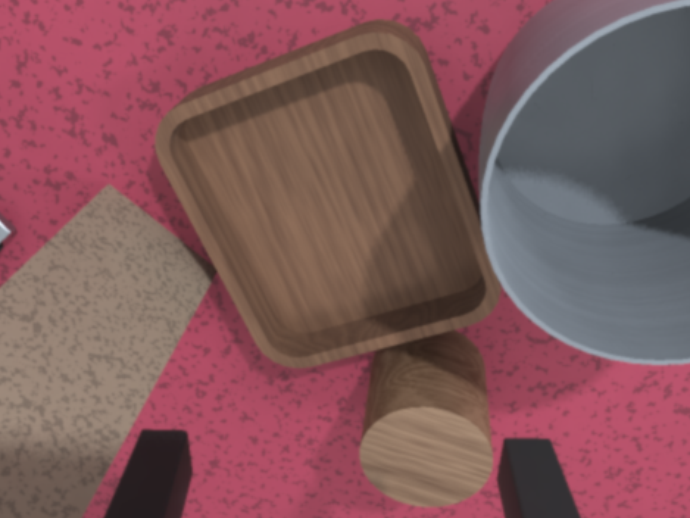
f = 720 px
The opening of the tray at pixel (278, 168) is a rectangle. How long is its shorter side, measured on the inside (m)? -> Roughly 0.079 m.
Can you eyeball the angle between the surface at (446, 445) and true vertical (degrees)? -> Roughly 90°.
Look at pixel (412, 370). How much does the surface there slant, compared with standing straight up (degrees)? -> Roughly 0°.
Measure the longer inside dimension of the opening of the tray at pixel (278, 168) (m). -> Roughly 0.093 m.
